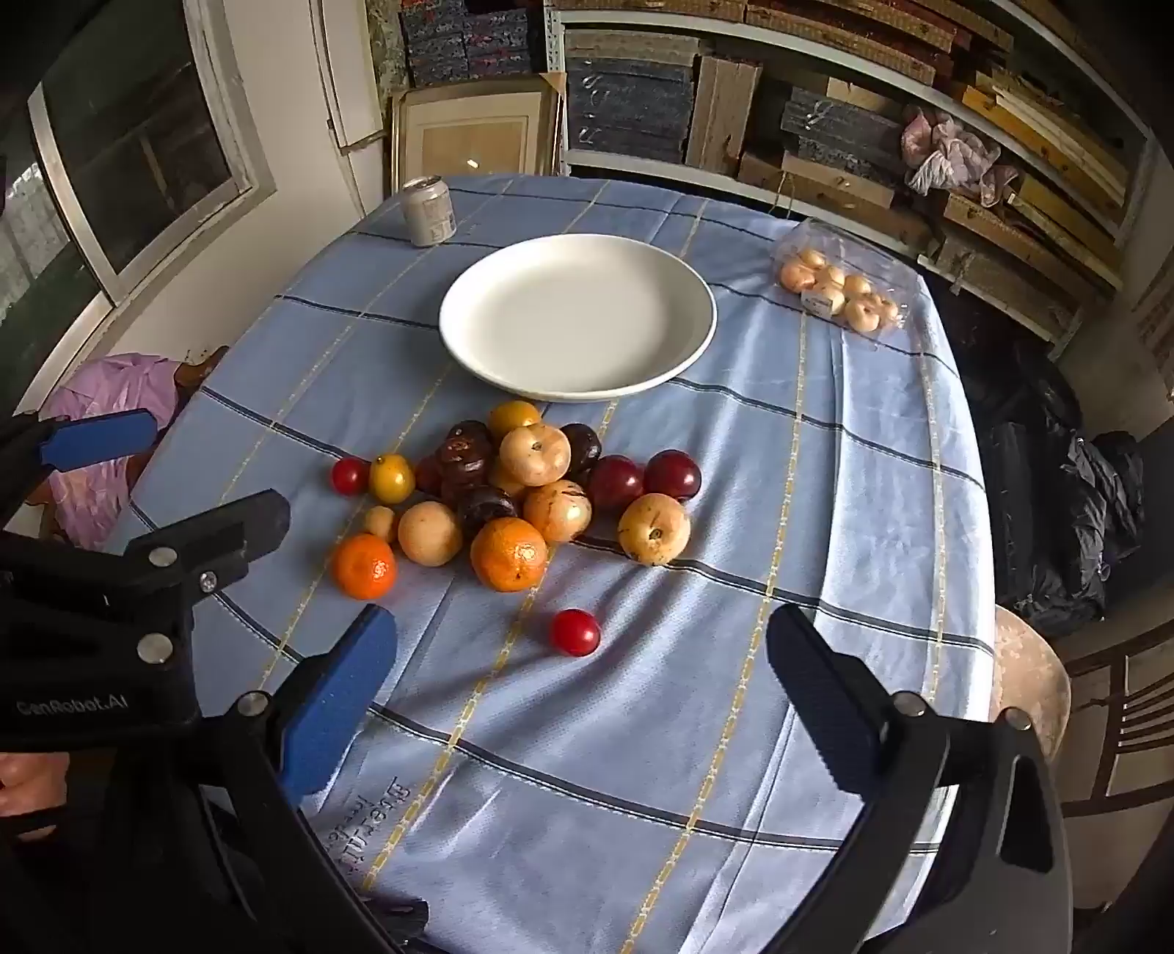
Operator: Compute the depth of the small red tomato in camera coordinates.
Robot: 25.6 centimeters
Operator: Grasp planning: width of the small red tomato?
Robot: 3.2 centimeters
